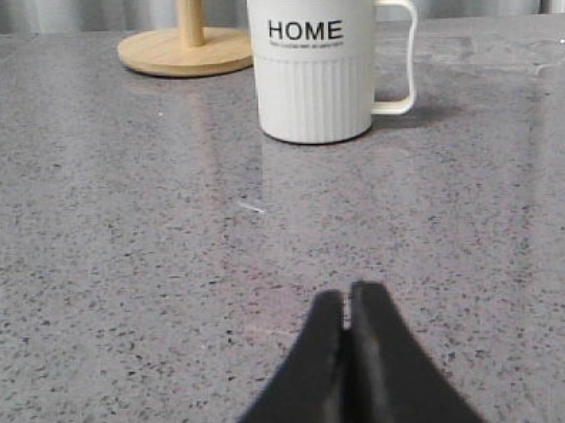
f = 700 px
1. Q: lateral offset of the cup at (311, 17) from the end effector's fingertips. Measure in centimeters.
Left: 2.0 centimeters
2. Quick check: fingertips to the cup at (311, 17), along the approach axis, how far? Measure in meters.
Around 0.288 meters
